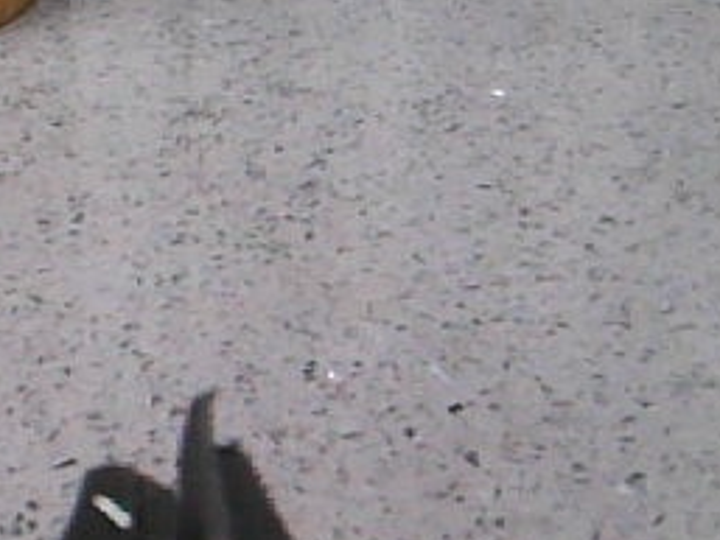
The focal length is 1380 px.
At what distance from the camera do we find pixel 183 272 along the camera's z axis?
0.812 feet

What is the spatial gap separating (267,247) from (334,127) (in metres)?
0.049

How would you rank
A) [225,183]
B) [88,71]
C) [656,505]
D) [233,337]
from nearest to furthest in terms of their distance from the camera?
[656,505]
[233,337]
[225,183]
[88,71]

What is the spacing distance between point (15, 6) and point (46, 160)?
0.070m

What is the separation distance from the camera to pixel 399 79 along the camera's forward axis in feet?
1.040

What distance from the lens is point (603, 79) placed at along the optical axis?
32.3 cm

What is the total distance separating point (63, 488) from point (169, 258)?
6.1 cm

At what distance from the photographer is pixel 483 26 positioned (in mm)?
343

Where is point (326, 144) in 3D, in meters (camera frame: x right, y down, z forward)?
(-0.007, -0.026, 0.289)

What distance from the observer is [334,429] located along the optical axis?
21.8 centimetres

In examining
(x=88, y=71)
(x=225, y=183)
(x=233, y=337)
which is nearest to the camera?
(x=233, y=337)

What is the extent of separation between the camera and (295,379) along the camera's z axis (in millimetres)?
227

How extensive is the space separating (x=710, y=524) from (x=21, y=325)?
111 millimetres

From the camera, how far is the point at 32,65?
308mm

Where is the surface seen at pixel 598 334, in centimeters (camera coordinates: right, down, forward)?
(4.0, 1.1, 24.4)

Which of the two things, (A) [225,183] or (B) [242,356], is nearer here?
(B) [242,356]

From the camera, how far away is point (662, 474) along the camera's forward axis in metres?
0.218

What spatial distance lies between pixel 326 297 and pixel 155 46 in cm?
10.4

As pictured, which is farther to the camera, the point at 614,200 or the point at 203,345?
the point at 614,200

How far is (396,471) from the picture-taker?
0.211 meters

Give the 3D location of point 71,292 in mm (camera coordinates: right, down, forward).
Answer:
(-51, 4, 240)

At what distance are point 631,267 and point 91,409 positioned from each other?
0.105 meters

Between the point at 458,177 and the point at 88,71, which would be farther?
the point at 88,71
